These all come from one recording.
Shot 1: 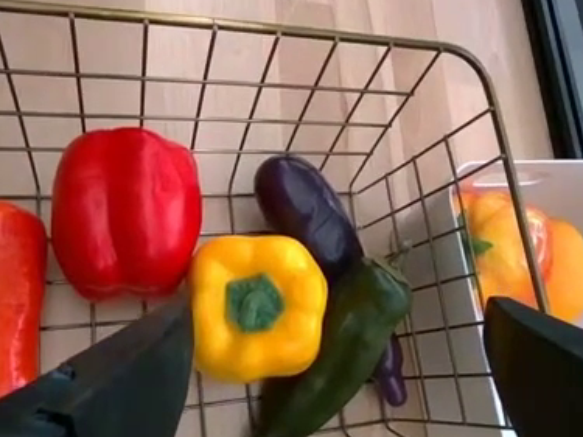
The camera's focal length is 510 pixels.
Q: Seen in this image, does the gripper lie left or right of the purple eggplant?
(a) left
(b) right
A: (a)
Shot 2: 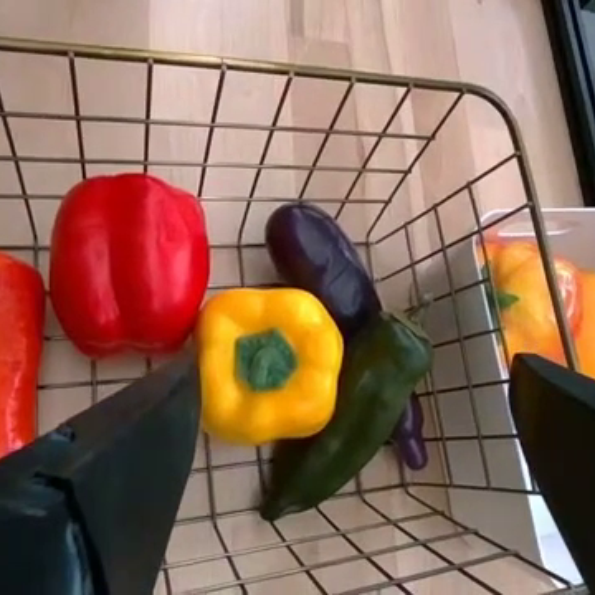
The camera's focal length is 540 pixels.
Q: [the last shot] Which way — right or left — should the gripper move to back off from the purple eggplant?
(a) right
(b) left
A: (b)
